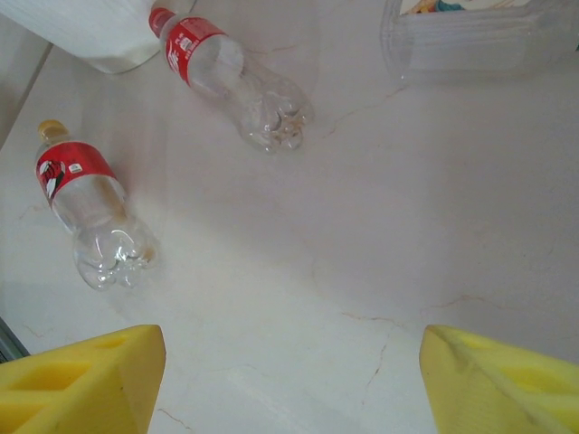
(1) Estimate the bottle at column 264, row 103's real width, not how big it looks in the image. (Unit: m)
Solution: Probably around 0.055 m.
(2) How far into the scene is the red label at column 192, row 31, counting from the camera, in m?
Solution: I'd estimate 0.324 m.
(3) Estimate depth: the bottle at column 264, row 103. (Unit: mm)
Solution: The bottle at column 264, row 103 sits about 279 mm away.
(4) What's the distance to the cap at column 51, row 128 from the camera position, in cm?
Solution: The camera is 43.0 cm from the cap at column 51, row 128.
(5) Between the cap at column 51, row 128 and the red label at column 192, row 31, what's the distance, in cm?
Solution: I'd say 23.7 cm.
